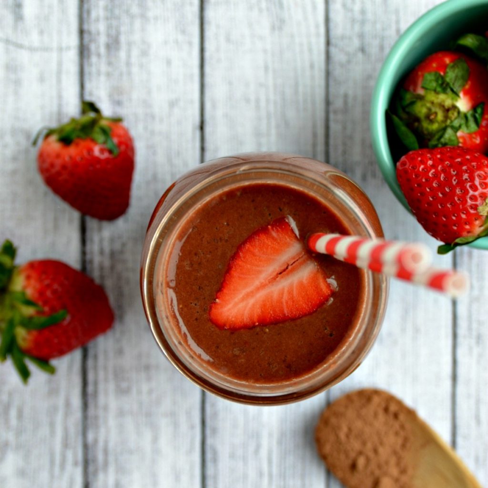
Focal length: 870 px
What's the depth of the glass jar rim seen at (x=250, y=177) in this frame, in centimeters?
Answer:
Estimated at 28.1 centimeters.
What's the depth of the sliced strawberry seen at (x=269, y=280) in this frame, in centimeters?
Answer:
Estimated at 28.5 centimeters.
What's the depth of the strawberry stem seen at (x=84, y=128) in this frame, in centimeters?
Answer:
Estimated at 31.8 centimeters.
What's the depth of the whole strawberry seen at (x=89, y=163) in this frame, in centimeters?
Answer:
Estimated at 31.5 centimeters.
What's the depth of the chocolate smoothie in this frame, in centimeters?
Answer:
Estimated at 28.4 centimeters.
